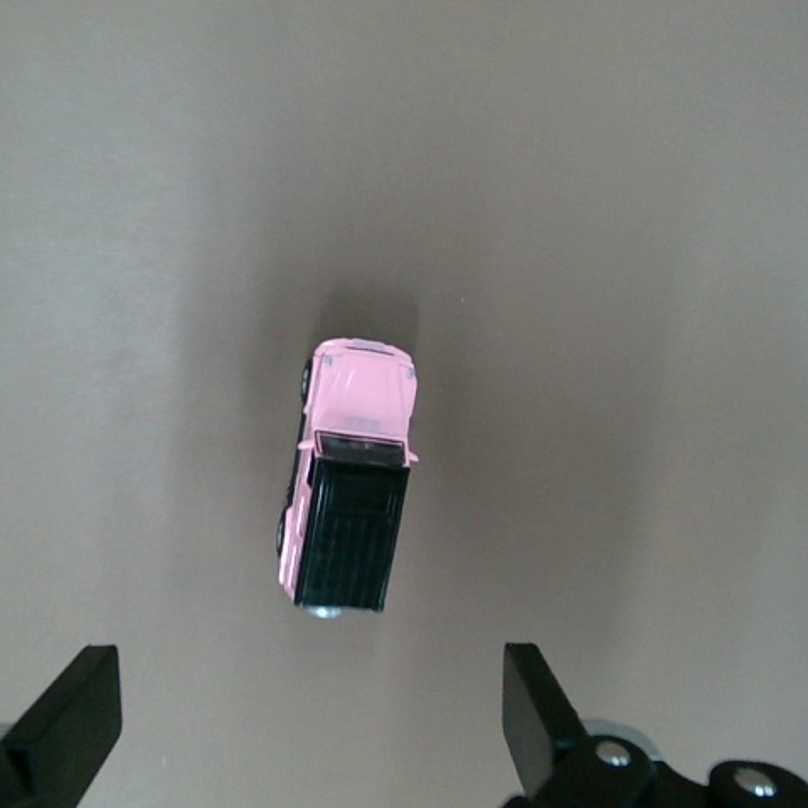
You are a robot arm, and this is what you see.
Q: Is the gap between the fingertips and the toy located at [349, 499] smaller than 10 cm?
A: No
